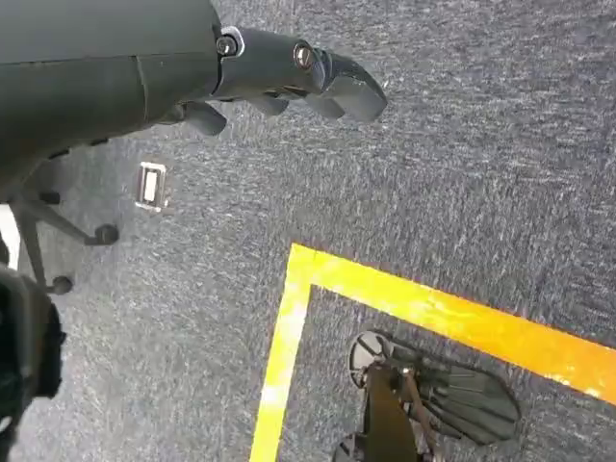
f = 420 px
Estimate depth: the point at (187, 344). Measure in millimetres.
635 millimetres.
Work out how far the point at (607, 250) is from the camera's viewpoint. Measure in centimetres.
37.2 centimetres.
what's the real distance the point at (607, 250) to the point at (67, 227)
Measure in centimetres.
80.2 centimetres.
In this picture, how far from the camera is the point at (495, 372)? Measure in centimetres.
41.4 centimetres.
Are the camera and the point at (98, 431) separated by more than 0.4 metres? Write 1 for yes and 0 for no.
1
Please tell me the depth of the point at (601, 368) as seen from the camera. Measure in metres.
0.373 metres.
